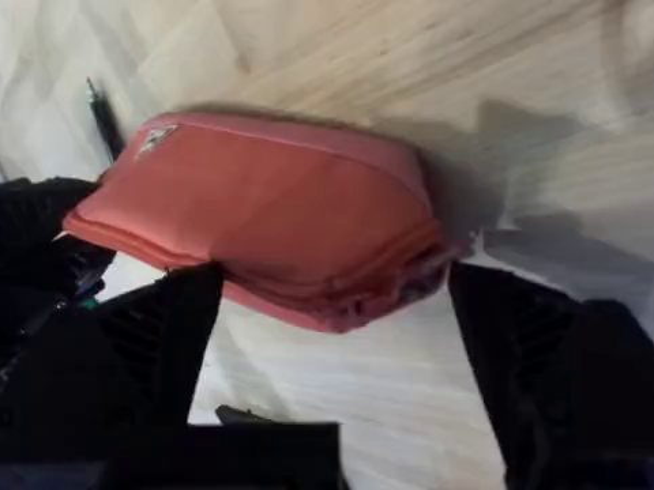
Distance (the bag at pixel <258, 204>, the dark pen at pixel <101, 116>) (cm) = 25.3
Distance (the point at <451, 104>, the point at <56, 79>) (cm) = 39.7
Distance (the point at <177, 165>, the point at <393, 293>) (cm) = 14.1
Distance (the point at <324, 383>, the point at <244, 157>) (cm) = 21.6
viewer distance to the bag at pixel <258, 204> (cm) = 21.8
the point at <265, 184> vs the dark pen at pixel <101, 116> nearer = point at <265, 184>
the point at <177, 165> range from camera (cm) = 26.4
